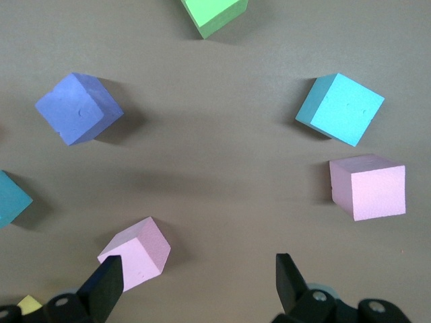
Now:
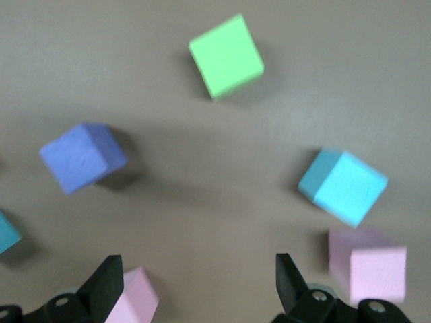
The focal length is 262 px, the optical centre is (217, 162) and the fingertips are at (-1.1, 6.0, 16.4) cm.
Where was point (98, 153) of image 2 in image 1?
[93, 102]
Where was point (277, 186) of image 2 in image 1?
[274, 121]
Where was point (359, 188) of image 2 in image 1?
[356, 108]
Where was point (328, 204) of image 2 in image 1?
[326, 127]
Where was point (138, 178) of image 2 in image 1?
[137, 128]
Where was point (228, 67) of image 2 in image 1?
out of view
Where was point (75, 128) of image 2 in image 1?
[66, 78]
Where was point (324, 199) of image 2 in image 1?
[322, 122]
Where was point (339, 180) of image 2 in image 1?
[334, 102]
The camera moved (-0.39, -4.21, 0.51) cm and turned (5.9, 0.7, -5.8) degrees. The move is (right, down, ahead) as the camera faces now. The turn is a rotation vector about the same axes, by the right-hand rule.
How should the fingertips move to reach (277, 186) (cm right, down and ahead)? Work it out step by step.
Match in image 1: (274, 121)
Lens distortion: small
Without the rotation = (274, 121) rotated by (-5.9, -0.7, 5.8) degrees = (273, 154)
Shift in y = 154 - 186 = -32 px
Pixels from centre = 154 - 162 = -8 px
Depth = (focal length × move down - pixels from centre × move ahead) / shift = (262 × (-4.21) - (-8) × 0.51) / (-32) = (-1103.02 - (-4.08)) / (-32) = -1098.94 / (-32) = 34.3 cm
Right of the camera = (x - centre x) × depth / focal length = (277 - 217) × 34.3 / 262 = 7.9 cm
Down from the camera = (y - centre y) × depth / focal length = (186 - 162) × 34.3 / 262 = 3.1 cm
From the fingertips = (right, down, depth) - fingertips = (7.9, 3.1, 34.3) - (-1.1, 6.0, 16.4) = (9.0, -2.9, 17.9) cm
Would the fingertips close on that exact spot? no
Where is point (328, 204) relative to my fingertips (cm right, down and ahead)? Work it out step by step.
Match in image 1: (326, 127)
Lens distortion: small
Without the rotation = (326, 127) rotated by (-5.9, -0.7, 5.8) degrees = (323, 165)
Shift in y = 165 - 204 = -39 px
Pixels from centre = 165 - 162 = 3 px
Depth = (focal length × move down - pixels from centre × move ahead) / shift = (262 × (-4.21) - 3 × 0.51) / (-39) = (-1103.02 - 1.53) / (-39) = -1104.55 / (-39) = 28.3 cm
Right of the camera ≈ 12.2 cm
Down from the camera ≈ 4.6 cm
From the fingertips = (right, down, depth) - fingertips = (12.2, 4.6, 28.3) - (-1.1, 6.0, 16.4) = (13.3, -1.4, 11.9) cm
Would the fingertips close on that exact spot? no
